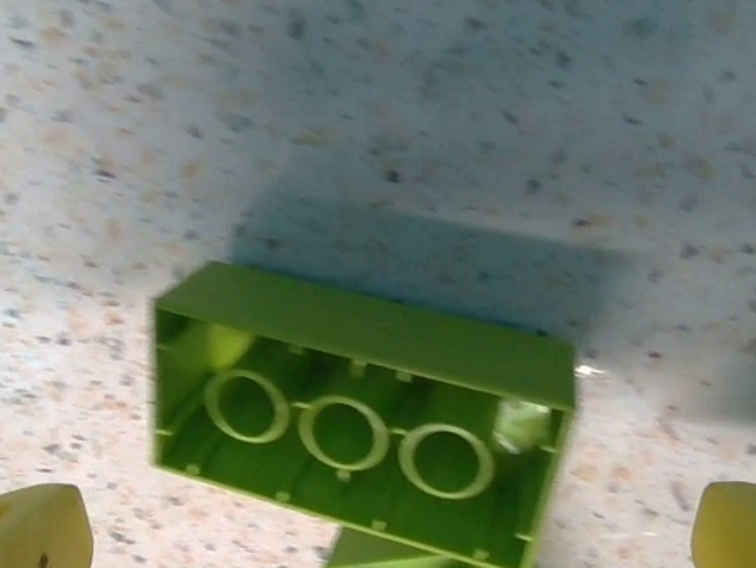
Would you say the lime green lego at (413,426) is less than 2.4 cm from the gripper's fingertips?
Yes
